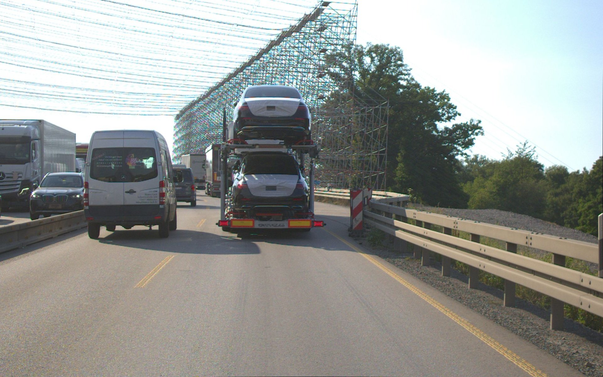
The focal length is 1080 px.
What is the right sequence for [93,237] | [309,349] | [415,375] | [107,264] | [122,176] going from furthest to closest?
[93,237], [122,176], [107,264], [309,349], [415,375]

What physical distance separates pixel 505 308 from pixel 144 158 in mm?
13705

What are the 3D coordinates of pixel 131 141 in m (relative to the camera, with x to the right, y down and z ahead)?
(-3.91, -1.00, 25.07)

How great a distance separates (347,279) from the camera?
16049 millimetres

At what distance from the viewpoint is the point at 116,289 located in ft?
47.5

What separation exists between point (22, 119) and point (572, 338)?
131ft

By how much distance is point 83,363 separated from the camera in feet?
28.9

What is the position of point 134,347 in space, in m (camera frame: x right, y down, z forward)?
(-1.48, 1.45, 9.64)

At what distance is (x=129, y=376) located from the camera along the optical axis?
27.0 ft

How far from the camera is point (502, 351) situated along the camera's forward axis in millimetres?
9547

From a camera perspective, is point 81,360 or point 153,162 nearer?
point 81,360

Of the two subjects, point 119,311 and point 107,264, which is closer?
point 119,311

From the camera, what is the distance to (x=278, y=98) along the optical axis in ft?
83.1

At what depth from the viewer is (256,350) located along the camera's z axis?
9.41m

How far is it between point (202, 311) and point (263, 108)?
13521 millimetres

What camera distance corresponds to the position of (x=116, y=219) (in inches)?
981

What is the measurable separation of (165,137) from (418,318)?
14.5 m

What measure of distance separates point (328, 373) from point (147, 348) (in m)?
1.88

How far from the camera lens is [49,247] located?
23.1 m

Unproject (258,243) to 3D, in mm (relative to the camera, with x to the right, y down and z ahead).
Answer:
(-943, 1352, 24711)

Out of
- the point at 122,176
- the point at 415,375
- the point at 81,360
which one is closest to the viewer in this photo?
the point at 415,375

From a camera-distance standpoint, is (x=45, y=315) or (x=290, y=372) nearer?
(x=290, y=372)

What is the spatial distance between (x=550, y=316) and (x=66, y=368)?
242 inches
